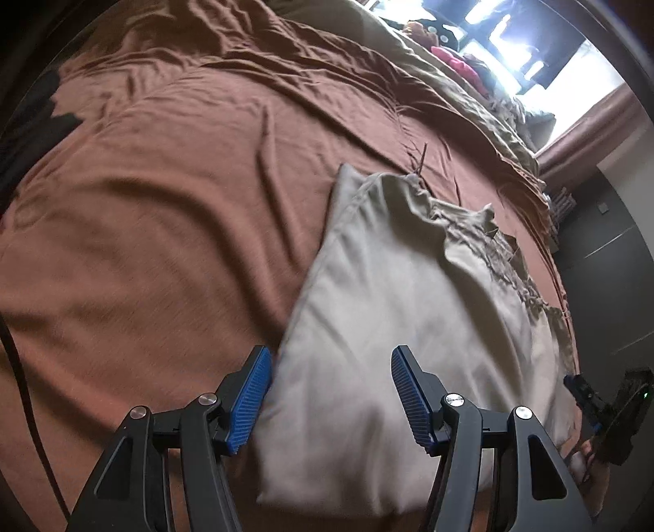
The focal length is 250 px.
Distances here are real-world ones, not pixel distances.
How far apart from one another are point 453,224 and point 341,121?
208mm

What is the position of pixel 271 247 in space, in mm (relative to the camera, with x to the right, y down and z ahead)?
(-40, -24, 168)

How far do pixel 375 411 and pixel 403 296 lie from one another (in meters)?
0.095

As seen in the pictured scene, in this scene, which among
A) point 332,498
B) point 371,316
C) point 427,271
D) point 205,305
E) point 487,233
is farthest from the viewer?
point 487,233

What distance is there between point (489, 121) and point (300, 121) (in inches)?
38.19

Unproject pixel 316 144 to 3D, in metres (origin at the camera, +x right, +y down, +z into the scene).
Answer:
(-0.014, -0.158, 0.256)

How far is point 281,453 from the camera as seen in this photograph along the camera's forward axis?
10.1 cm

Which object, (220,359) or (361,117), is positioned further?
(361,117)

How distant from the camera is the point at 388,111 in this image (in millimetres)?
448

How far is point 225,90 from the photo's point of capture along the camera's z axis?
0.769 ft

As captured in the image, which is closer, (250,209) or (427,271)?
(250,209)

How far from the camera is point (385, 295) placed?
18.2 centimetres

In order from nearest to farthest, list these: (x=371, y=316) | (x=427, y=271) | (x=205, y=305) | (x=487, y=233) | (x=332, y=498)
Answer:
(x=332, y=498) < (x=205, y=305) < (x=371, y=316) < (x=427, y=271) < (x=487, y=233)

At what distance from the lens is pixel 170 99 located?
186 mm

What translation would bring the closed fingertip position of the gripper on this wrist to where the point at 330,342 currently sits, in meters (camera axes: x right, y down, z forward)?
(0.001, -0.001, 0.007)

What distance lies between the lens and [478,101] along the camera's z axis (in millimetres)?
1003

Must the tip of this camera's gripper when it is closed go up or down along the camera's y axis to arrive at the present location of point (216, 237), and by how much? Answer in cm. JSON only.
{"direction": "up", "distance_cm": 6.4}

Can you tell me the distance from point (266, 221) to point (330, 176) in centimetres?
9.9

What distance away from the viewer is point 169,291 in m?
0.122

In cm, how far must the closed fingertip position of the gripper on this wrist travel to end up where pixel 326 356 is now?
0.6

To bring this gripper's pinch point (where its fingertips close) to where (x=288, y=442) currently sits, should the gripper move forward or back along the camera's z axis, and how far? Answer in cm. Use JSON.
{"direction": "back", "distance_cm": 2.6}

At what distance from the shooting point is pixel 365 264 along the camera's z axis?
0.589 feet

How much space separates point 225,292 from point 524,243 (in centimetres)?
74.7

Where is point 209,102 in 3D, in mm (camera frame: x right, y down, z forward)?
(-139, -209, 210)

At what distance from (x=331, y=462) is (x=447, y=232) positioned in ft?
0.782

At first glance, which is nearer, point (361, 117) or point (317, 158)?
point (317, 158)

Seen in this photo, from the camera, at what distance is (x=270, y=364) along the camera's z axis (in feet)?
0.382
